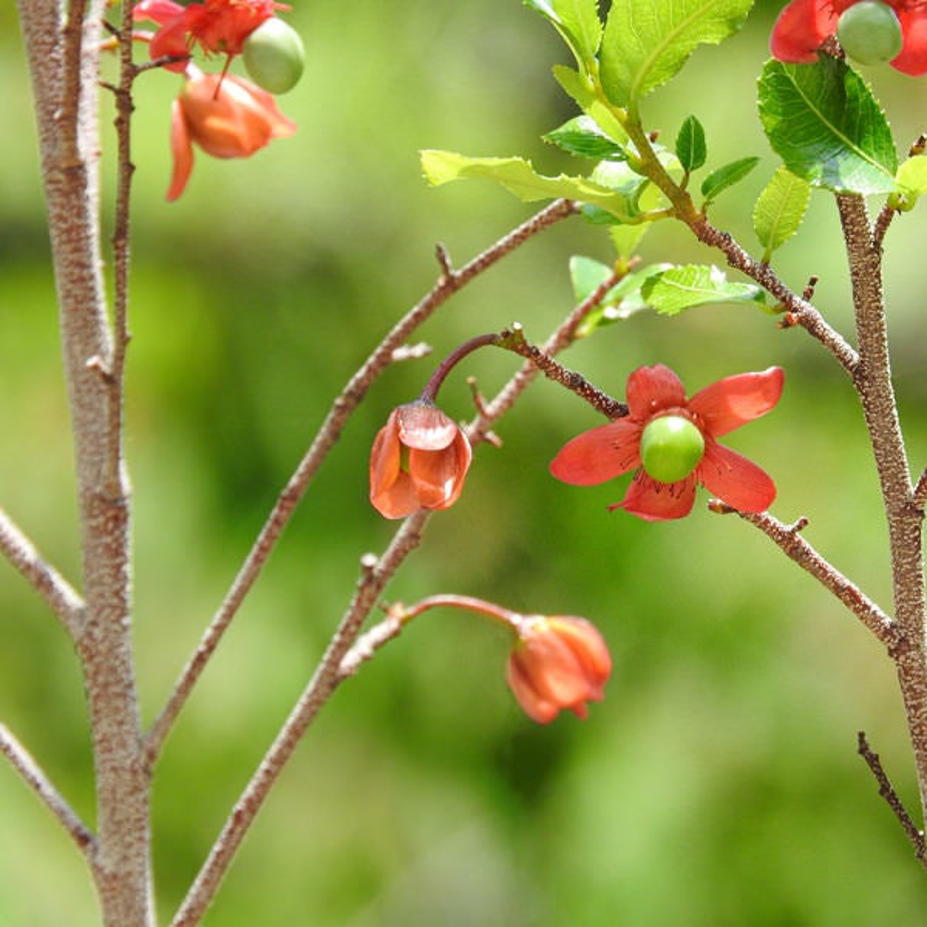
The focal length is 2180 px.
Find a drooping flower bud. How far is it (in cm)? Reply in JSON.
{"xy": [417, 461], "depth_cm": 24.1}
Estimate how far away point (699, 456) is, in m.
0.24
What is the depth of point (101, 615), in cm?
27.5
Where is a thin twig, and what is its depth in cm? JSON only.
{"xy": [326, 445], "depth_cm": 28.4}
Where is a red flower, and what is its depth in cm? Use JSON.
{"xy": [699, 417], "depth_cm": 24.2}
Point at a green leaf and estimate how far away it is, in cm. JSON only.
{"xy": [519, 179], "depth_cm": 23.2}
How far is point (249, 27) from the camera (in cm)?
27.1
